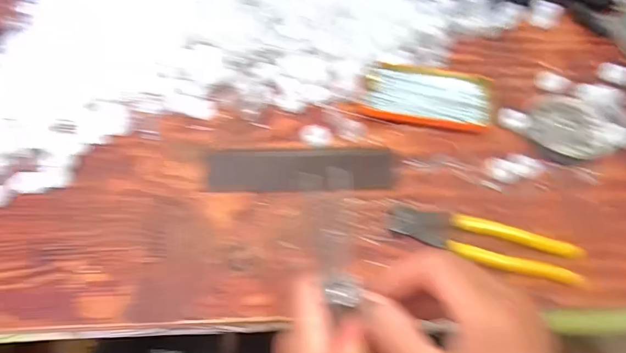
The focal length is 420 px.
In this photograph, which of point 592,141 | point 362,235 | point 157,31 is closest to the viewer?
point 362,235

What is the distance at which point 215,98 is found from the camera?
0.49 metres

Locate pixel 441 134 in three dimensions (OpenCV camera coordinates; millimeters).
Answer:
(140, -46, 457)

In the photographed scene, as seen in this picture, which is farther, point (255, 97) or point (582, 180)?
point (255, 97)

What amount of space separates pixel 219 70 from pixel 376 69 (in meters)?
0.19

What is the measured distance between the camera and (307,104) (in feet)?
1.57

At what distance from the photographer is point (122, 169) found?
1.439 feet

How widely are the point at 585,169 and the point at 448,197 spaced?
0.14 metres

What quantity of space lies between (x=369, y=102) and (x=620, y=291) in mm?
298

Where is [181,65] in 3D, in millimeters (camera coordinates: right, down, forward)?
(-156, -131, 499)

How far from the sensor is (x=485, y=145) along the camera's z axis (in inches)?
17.55

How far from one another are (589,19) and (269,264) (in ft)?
1.72

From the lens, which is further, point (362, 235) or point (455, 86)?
point (455, 86)

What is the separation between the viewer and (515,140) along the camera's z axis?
442 mm

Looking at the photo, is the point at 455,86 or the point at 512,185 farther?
the point at 455,86

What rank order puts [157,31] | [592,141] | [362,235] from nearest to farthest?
[362,235] < [592,141] < [157,31]

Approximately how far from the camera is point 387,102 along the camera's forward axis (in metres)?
0.48

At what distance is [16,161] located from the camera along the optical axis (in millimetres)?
440

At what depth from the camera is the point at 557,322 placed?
1.220 feet

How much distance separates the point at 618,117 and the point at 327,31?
0.33m

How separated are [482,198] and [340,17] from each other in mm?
273

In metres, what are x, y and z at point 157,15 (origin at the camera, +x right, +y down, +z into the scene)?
(-0.195, -0.202, 0.527)

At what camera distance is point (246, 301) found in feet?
1.21
